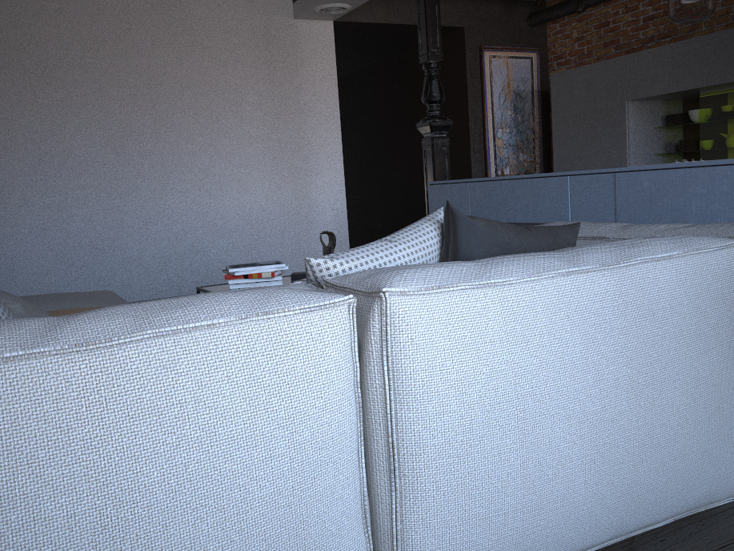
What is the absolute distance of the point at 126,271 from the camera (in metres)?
6.04

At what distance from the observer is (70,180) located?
578cm

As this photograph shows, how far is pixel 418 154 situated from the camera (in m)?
8.50

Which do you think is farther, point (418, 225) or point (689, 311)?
point (418, 225)

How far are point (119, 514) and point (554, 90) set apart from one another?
6630 millimetres

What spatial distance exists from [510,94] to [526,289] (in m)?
6.67

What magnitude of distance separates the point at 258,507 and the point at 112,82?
18.0 feet

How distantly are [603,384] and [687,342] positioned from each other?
0.27m

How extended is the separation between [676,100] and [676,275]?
550 centimetres

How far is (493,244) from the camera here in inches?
67.7

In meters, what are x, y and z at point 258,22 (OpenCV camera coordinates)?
(-0.98, -2.28, 6.39)

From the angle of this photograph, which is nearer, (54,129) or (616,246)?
(616,246)

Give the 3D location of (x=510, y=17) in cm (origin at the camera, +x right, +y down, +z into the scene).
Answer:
(154, -278, 765)

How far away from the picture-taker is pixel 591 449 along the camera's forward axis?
4.75 feet

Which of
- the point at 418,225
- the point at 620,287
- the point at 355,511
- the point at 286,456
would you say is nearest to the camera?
the point at 286,456

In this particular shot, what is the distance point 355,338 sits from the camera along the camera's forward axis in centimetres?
125

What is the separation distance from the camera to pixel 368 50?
27.3 ft

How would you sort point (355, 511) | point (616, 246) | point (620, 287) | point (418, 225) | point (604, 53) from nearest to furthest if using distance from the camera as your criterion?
1. point (355, 511)
2. point (620, 287)
3. point (616, 246)
4. point (418, 225)
5. point (604, 53)

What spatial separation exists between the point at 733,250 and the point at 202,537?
53.6 inches

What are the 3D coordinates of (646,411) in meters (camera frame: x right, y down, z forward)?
(0.60, 0.29, 1.52)

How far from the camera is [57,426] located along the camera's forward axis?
3.31 feet

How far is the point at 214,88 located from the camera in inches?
247
